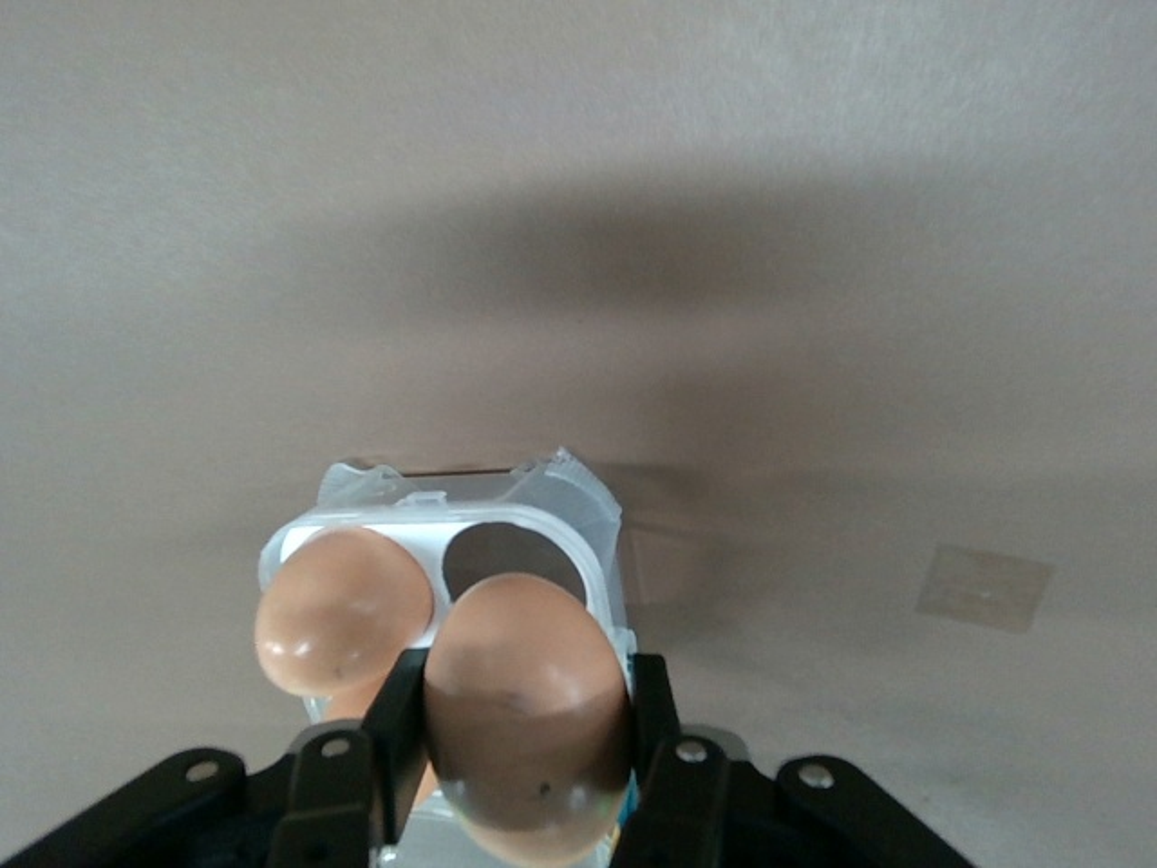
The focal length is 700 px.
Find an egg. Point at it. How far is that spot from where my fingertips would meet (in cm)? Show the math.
Where the fingertips would meet: at (537, 691), depth ~ 16.4 cm
Egg: at (528, 706), depth ~ 12.6 cm
Forward = object depth - fingertip depth = 12.6 - 16.4 = -3.8 cm
Right of the fingertips ~ 0.1 cm
Down from the fingertips ~ -1.1 cm
Distance = sqrt(forward**2 + right**2 + down**2) = sqrt((-3.8)**2 + 0.1**2 + (-1.1)**2) = 4.0 cm
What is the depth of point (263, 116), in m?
0.19
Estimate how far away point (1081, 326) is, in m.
0.16
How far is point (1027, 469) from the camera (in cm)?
17.7
